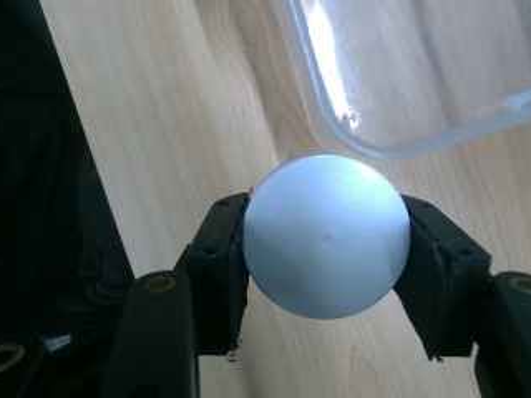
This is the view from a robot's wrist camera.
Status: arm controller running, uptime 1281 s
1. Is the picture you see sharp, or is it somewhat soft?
It is somewhat soft and a little grainy, though the main shapes are still clear.
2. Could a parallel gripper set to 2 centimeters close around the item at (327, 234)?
No.
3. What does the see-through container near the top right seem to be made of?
It seems to be made of clear plastic.
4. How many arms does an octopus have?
Eight arms
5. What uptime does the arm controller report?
The arm controller reports an uptime of 1281 s.
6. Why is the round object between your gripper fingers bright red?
It isn't red; the round object between the fingers is a silvery, pale blue-grey colour.
